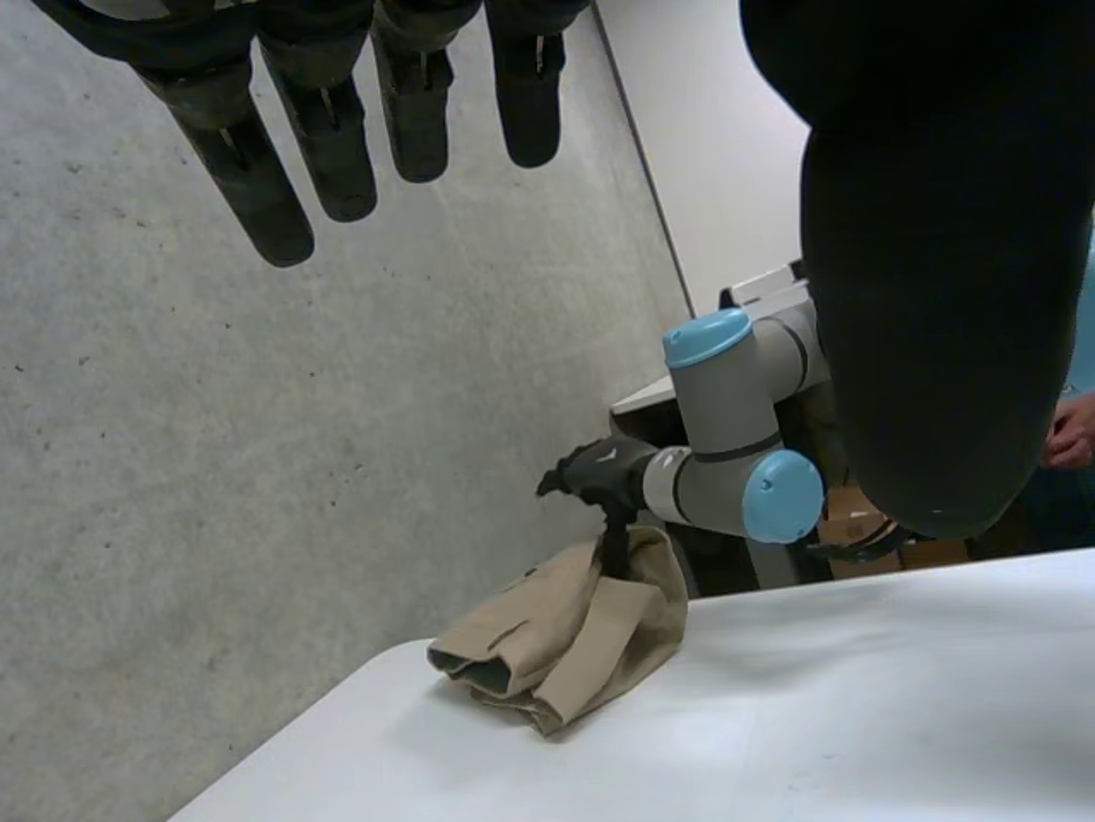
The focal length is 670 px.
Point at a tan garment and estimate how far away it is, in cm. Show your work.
Position in the image: (568, 637)
Endpoints: (478, 699), (676, 564)
Apparent span = √((676 - 478)² + (699 - 564)²) = 240 px
True span ≈ 22.8 cm
Depth = focal length × true span / apparent span = 670 × 22.8 / 240 = 63.6 cm
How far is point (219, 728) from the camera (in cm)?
69.3
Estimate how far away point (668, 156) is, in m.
2.470
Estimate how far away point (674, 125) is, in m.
2.436
